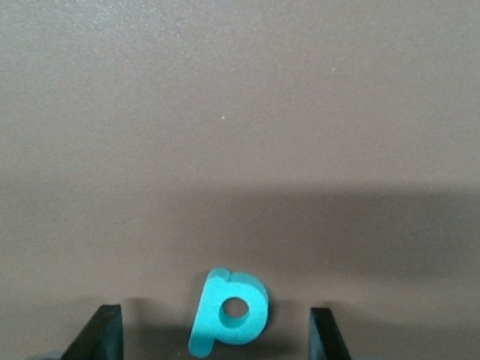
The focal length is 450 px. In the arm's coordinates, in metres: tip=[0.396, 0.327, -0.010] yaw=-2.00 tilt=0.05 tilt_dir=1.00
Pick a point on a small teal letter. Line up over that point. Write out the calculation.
Small teal letter: pixel (223, 284)
Going straight down, the gripper lands at: (218, 327)
Error right in the picture ≈ 0.002 m
Error up in the picture ≈ 0.019 m
Picture right, in the arm's axes = (cos(yaw), sin(yaw)) = (cos(-2.00), sin(-2.00)) = (-0.416, -0.909)
Picture up, in the arm's axes = (-sin(yaw), cos(yaw)) = (0.909, -0.416)
Move = error right × picture right + error up × picture up = 0.002 × (-0.416, -0.909) + 0.019 × (0.909, -0.416) = (0.016, -0.010) m
Goal = tip + move = (0.396, 0.327) + (0.016, -0.010) = (0.412, 0.317) m
Distance to move = √(0.016² + (-0.010)²) = 0.019 m
Already lined up (within 0.02 m)? 0.019 < 0.02, so yes
